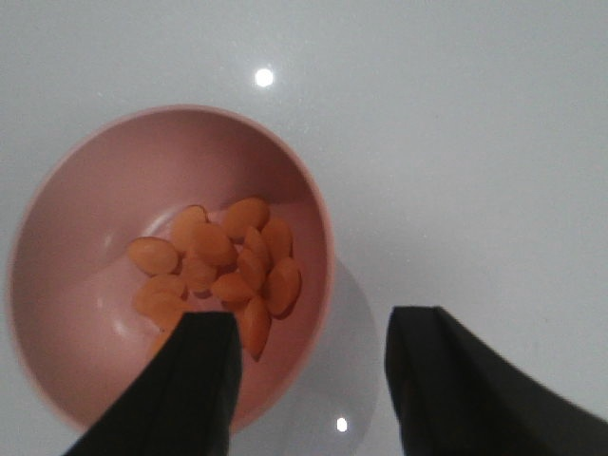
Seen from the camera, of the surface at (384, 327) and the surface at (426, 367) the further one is the surface at (384, 327).
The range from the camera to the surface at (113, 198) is twenty-one centimetres.
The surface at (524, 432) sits seven centimetres from the camera.
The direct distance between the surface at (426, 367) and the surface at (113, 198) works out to sixteen centimetres.
